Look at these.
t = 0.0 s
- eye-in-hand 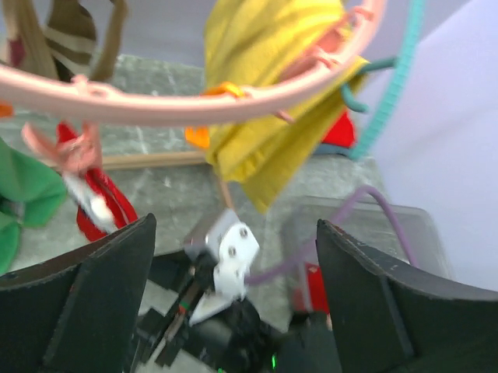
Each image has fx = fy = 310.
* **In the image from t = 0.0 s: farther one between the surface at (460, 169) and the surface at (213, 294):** surface at (460, 169)
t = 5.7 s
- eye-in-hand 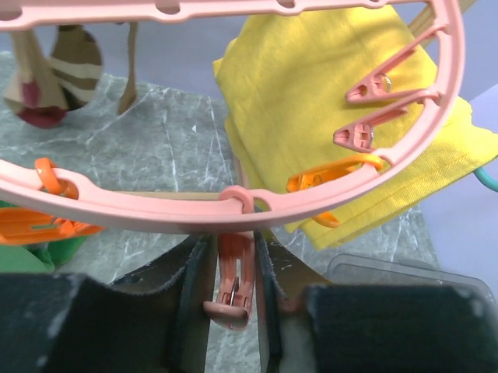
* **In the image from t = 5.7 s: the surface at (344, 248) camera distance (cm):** 63
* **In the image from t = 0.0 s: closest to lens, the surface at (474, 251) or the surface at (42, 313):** surface at (42, 313)
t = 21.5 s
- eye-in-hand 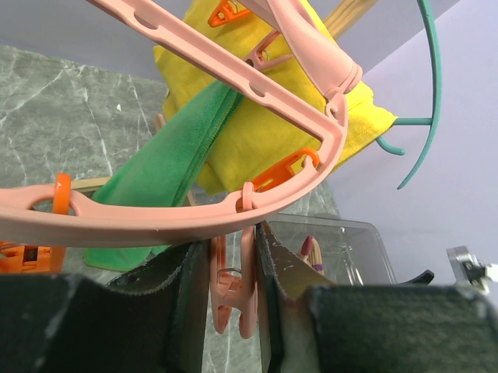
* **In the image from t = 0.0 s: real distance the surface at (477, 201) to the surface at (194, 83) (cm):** 68
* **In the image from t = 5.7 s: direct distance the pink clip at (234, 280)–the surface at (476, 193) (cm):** 80
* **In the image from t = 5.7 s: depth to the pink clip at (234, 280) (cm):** 12
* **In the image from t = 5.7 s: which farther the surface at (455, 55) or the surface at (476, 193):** surface at (476, 193)
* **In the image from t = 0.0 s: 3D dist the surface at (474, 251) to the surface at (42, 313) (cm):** 84
